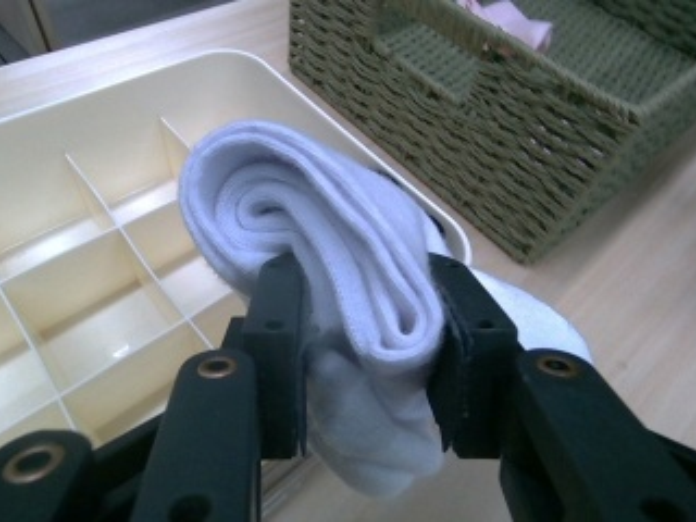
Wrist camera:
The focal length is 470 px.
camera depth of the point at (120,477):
0.062 metres
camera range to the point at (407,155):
0.342 metres
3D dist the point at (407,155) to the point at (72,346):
0.245 metres
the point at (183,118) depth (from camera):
0.284 metres
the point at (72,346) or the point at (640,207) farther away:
the point at (640,207)
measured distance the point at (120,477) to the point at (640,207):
0.400 metres
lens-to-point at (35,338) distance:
0.207 metres
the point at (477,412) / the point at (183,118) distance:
0.265 metres
